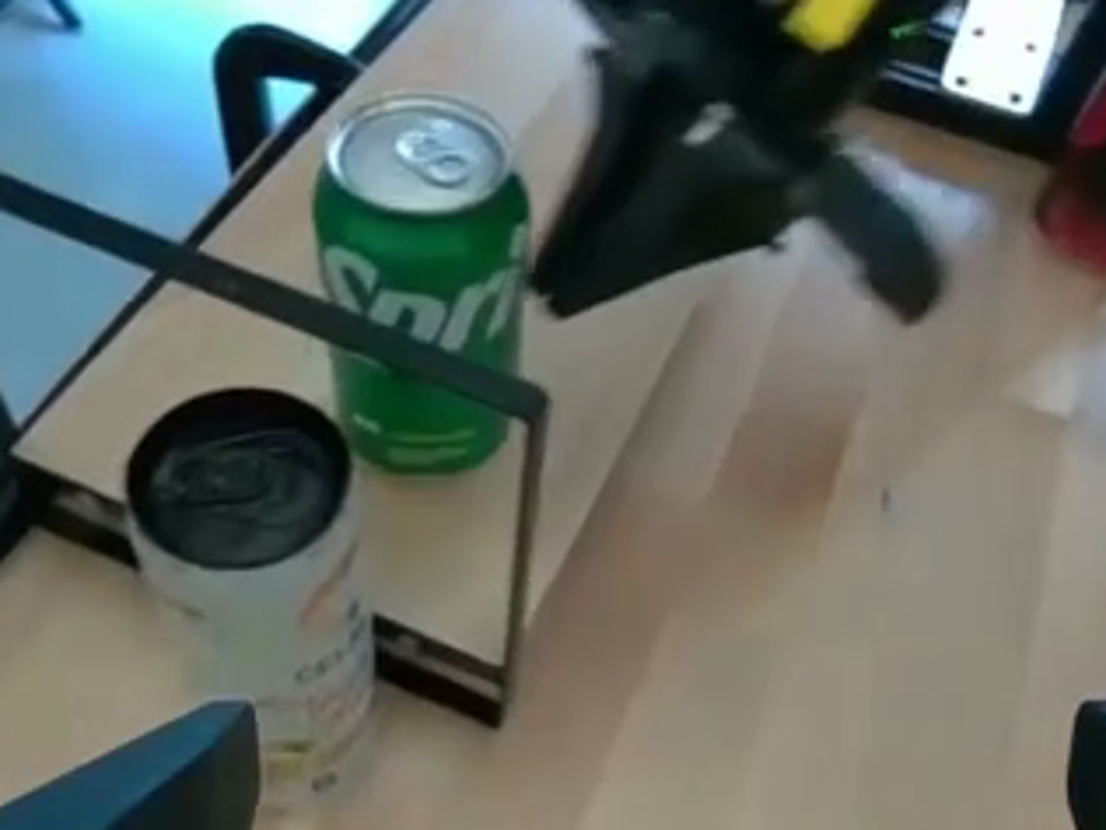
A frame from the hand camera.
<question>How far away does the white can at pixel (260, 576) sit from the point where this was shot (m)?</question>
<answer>0.264 m</answer>
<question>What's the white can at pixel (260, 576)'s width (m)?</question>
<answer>0.047 m</answer>
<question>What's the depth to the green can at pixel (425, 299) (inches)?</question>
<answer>12.8 in</answer>
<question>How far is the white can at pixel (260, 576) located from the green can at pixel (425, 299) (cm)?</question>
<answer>10.4 cm</answer>
